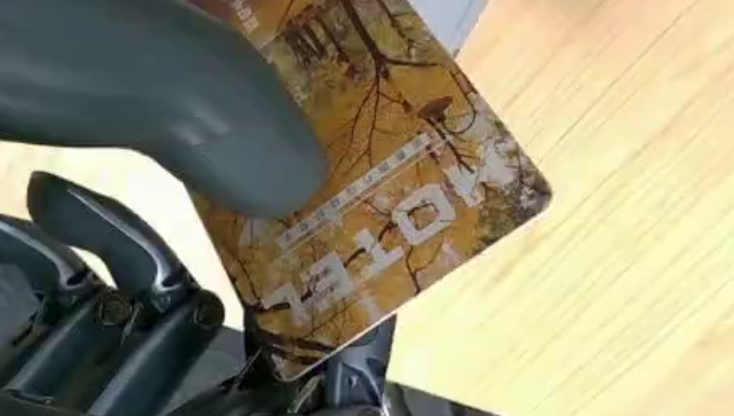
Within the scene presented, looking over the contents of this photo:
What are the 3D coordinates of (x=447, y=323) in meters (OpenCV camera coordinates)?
(0.035, 0.051, 0.306)

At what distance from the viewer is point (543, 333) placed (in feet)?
1.10

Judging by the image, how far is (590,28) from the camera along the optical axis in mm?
244

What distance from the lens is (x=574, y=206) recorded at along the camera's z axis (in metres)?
0.29

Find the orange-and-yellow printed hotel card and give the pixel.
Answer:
(371,145)

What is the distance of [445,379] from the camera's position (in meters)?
0.33

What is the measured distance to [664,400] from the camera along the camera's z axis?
41.5cm

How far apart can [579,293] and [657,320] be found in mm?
66

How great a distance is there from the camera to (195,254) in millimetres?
239

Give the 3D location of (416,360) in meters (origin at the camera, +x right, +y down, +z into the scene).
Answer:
(0.022, 0.070, 0.316)

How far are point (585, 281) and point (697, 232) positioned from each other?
0.06 metres

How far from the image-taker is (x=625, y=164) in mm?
285

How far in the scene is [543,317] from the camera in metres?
0.33
